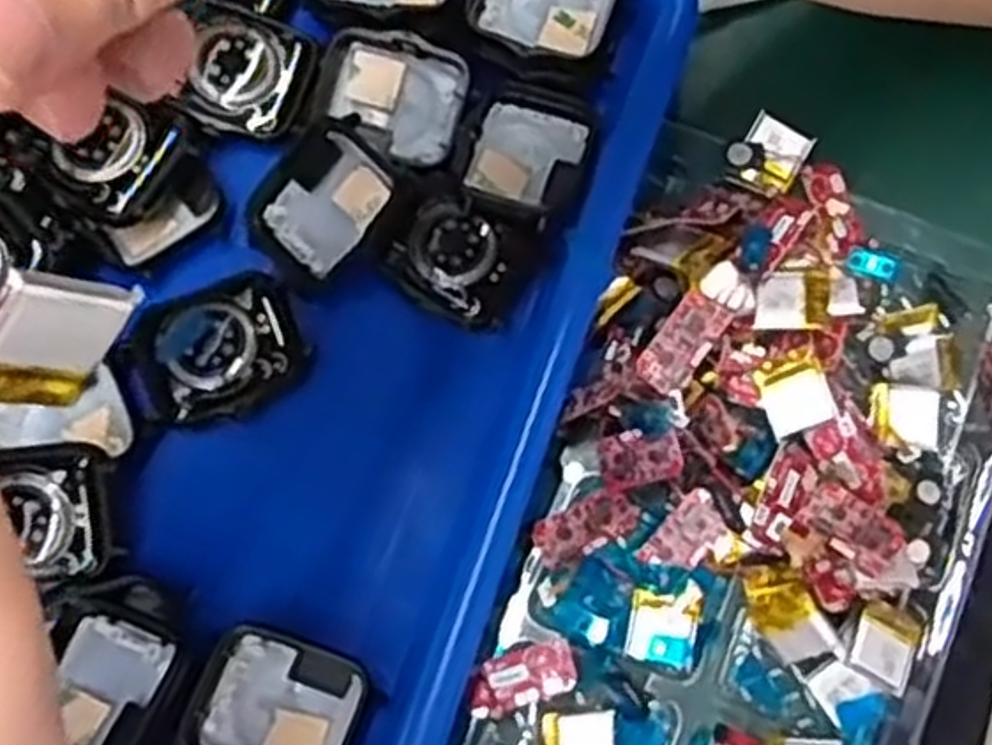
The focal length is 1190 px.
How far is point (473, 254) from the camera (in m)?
0.332
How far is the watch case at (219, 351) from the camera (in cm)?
32.5
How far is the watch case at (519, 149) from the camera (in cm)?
34.6
